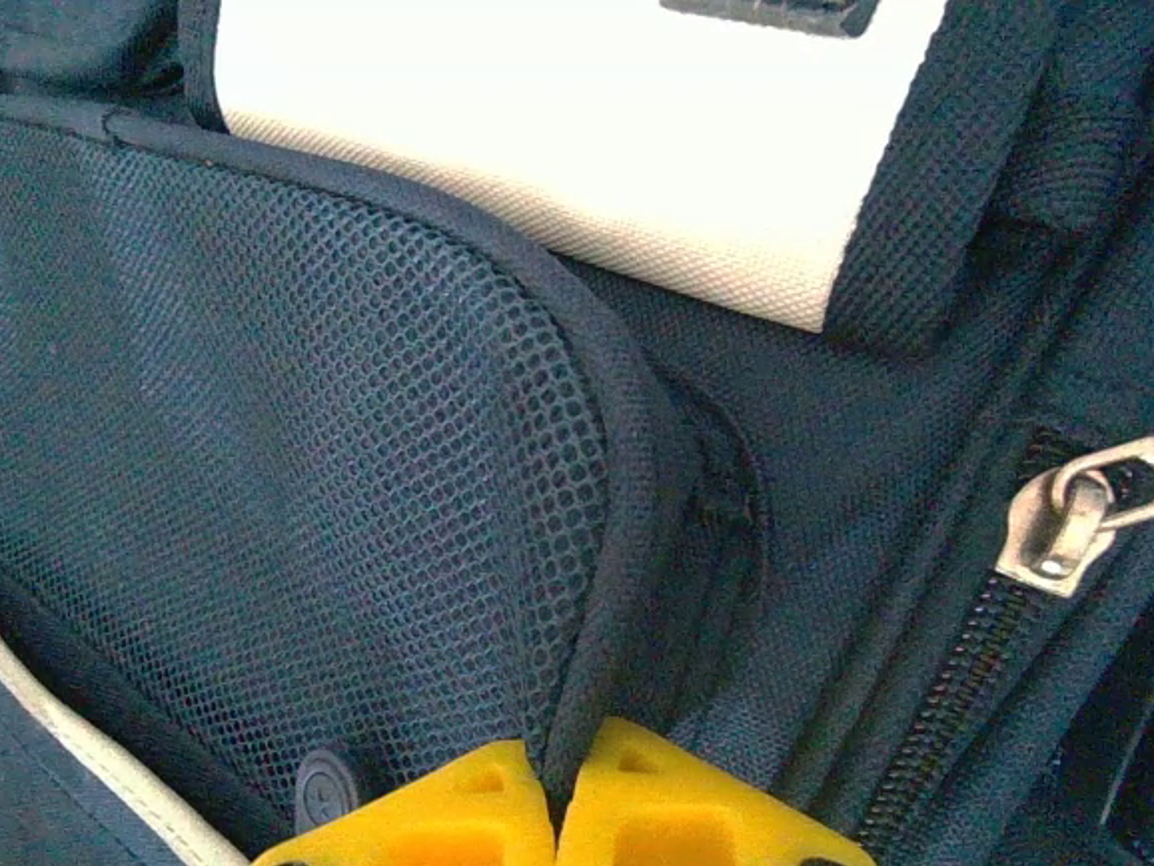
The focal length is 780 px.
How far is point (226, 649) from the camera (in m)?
0.12
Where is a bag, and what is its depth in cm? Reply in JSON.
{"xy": [294, 463], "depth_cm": 11.1}
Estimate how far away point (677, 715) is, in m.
0.11
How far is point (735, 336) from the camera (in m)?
0.10
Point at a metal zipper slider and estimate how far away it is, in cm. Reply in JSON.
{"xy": [1067, 519], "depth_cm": 9.3}
